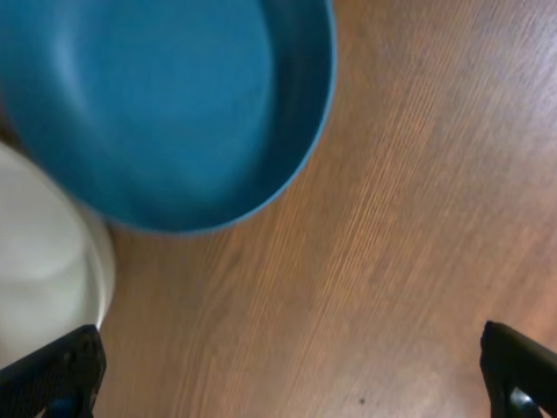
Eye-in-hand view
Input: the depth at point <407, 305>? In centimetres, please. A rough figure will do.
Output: 28 centimetres.
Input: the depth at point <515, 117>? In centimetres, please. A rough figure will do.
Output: 23 centimetres.
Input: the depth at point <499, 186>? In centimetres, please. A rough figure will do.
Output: 24 centimetres.
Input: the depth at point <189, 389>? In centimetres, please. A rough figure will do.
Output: 34 centimetres.
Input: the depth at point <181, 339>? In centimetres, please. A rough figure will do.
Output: 33 centimetres.
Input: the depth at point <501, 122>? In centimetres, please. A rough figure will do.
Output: 23 centimetres.
